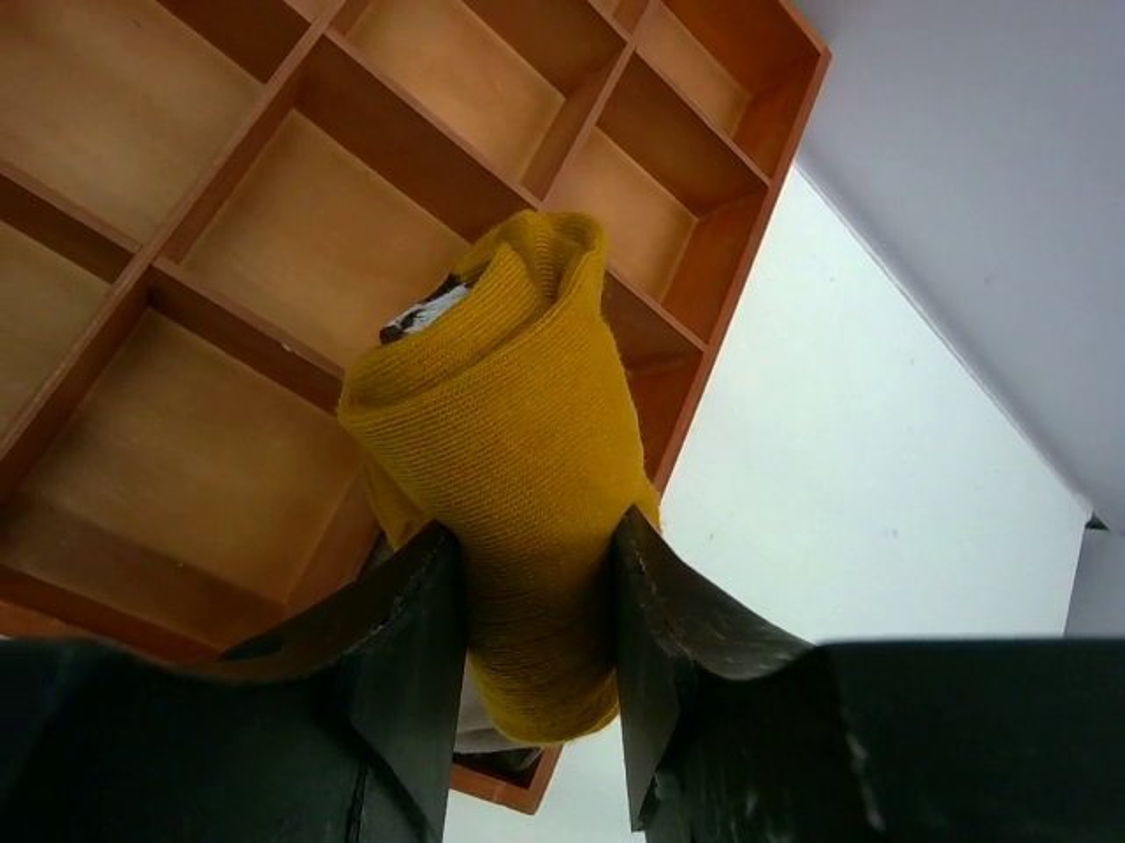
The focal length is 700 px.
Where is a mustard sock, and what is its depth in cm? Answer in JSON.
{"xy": [501, 404], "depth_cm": 10.6}
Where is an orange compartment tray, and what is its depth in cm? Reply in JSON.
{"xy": [264, 229], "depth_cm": 22.9}
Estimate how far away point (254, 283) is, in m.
0.226
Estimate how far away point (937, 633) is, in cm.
41.2
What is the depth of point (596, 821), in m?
0.282
